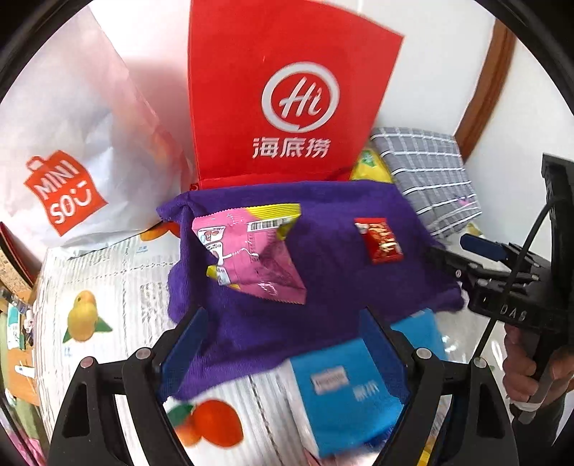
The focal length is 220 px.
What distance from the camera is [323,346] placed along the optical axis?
0.578ft

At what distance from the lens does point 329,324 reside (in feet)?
0.711

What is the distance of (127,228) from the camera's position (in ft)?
0.716

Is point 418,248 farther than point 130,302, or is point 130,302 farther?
point 418,248

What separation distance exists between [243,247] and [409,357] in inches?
5.80

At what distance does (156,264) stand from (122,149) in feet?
0.443

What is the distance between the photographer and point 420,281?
263 millimetres

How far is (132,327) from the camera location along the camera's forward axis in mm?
180

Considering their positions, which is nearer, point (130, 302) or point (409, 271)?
point (130, 302)

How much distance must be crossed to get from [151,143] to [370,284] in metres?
0.298

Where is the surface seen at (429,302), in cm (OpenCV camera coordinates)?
(17.4, 6.3, 21.6)

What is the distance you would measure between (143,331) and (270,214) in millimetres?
175

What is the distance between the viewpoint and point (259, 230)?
0.186 meters

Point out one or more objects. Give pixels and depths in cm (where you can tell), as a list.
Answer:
- folded purple terry towel [323,272]: 25.3 cm
- orange logo [73,202]

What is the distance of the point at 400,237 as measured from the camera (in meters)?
0.298

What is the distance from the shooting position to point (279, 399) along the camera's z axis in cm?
17.0

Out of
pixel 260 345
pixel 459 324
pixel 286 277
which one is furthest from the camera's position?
pixel 459 324

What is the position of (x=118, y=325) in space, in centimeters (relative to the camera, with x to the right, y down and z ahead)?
(-17.7, 8.2, 17.7)
